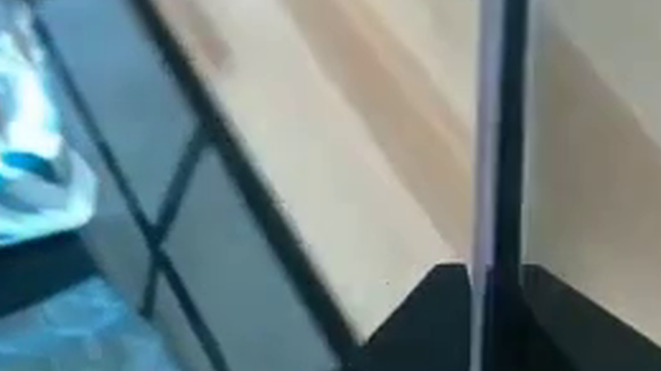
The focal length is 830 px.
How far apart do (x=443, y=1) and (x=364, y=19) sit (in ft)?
0.114

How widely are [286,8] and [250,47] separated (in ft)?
0.091

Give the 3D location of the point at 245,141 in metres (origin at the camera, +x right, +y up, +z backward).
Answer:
(-0.032, 0.017, -0.329)

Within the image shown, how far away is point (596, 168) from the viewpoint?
0.204 m

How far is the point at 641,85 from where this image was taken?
0.189 m

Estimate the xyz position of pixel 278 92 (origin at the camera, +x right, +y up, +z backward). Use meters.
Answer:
(-0.018, 0.034, -0.305)

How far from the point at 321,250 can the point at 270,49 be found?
75mm

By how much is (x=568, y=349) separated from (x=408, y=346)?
0.015 metres

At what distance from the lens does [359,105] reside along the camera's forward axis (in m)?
0.271

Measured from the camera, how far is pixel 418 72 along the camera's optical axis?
0.247 m

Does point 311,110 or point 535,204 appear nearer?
point 535,204

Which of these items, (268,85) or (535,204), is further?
(268,85)

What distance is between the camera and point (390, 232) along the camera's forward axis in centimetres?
27.3

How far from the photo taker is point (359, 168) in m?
0.278

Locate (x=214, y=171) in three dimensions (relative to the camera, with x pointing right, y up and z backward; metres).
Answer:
(-0.046, 0.006, -0.342)

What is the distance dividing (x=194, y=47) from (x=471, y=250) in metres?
0.158

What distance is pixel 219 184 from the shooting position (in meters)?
0.340

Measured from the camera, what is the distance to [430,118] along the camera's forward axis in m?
0.247

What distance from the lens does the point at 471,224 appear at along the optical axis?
0.242 m
